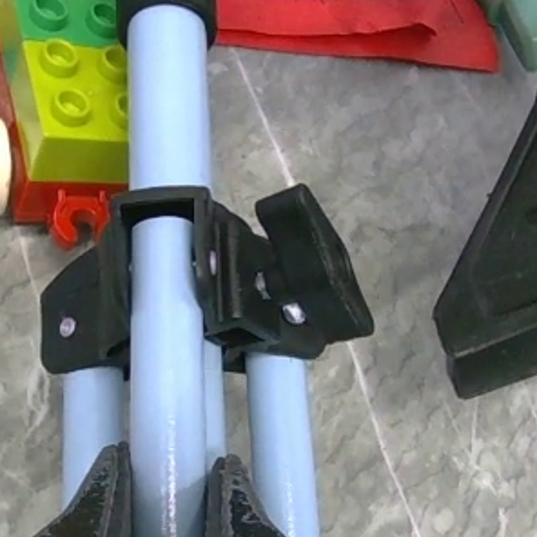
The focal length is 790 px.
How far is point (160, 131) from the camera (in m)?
0.170
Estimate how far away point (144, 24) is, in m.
0.179
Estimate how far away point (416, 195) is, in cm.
31.9
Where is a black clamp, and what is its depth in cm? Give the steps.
Pixel: (280, 298)
Opposite edges: (204, 188), (207, 337)
Size in pixels = √((207 - 204)² + (337 - 188)²) = 149 px
Physical size ≈ 2.8 cm
Depth = focal length · physical size / size in pixels = 790 · 2.8 / 149 = 14.8 cm
